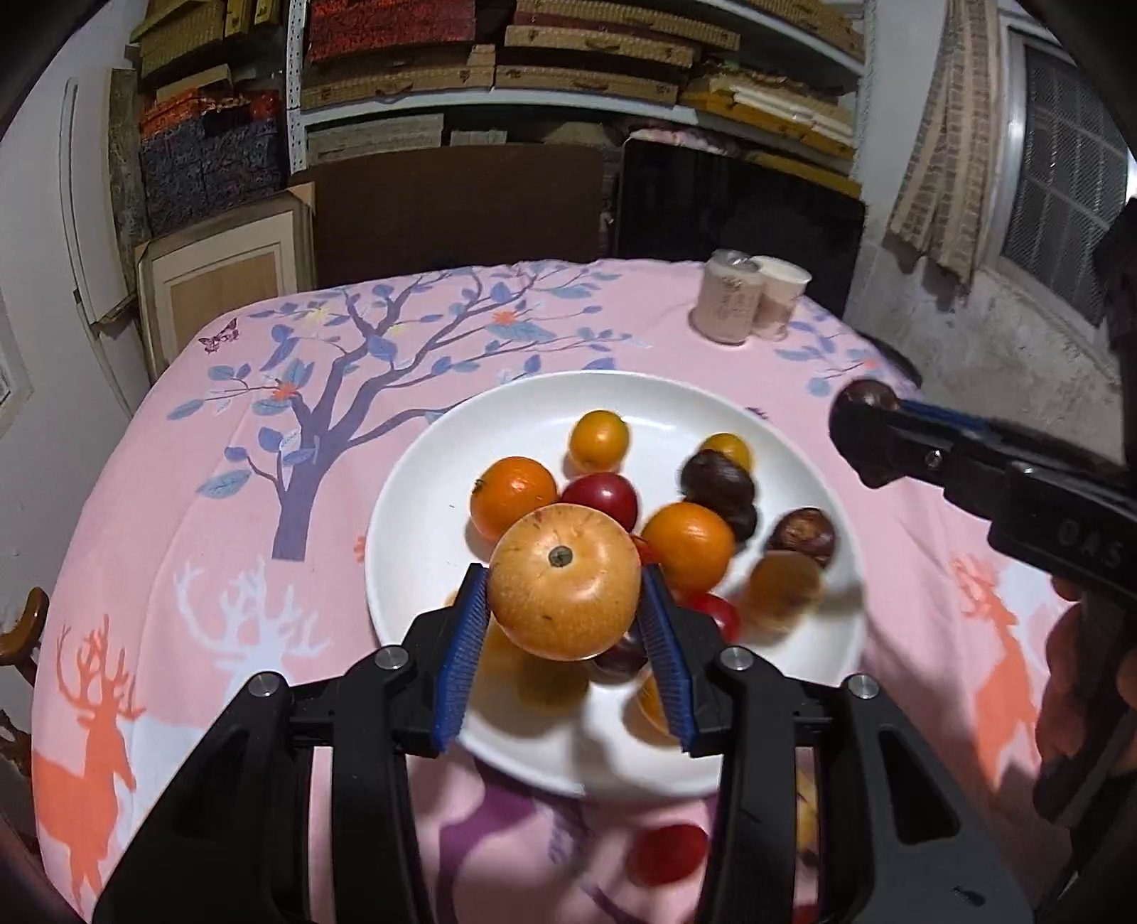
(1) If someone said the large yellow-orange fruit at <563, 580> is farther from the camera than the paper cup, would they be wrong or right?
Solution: wrong
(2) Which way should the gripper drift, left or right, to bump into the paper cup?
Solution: right
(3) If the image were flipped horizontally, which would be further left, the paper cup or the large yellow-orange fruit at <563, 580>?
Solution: the paper cup
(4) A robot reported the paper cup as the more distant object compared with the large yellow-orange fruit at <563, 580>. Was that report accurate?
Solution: yes
